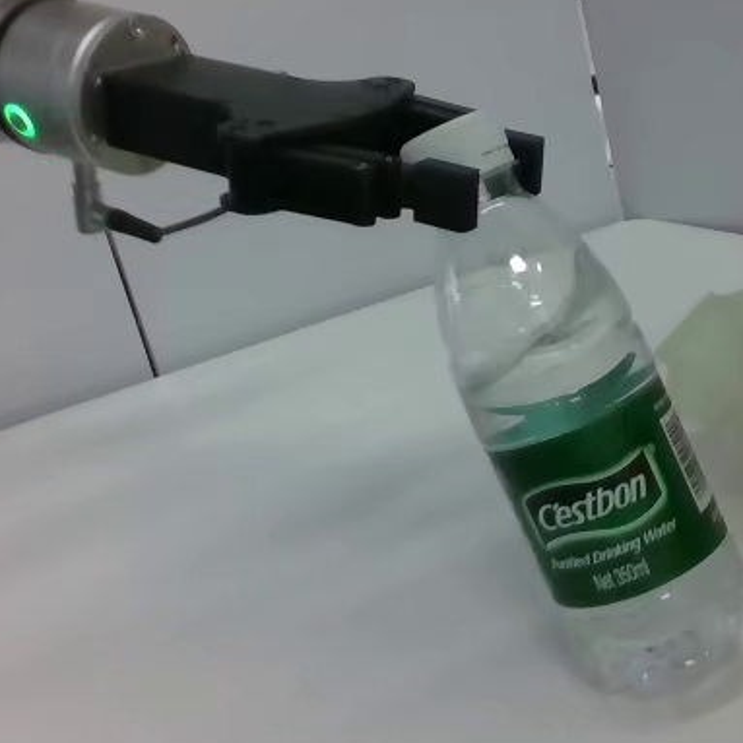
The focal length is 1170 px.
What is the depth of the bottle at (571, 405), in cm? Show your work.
Real size ≈ 19.3 cm
Edges: (452, 123), (690, 688)
Size in pixels = sqrt((690 - 452)^2 + (688 - 123)^2) = 613 px
Distance = focal length * real size / size in pixels = 1170 * 19.3 / 613 = 36.8 cm
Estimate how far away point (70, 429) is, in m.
0.79
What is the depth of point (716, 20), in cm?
81.0
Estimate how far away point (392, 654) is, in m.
0.43
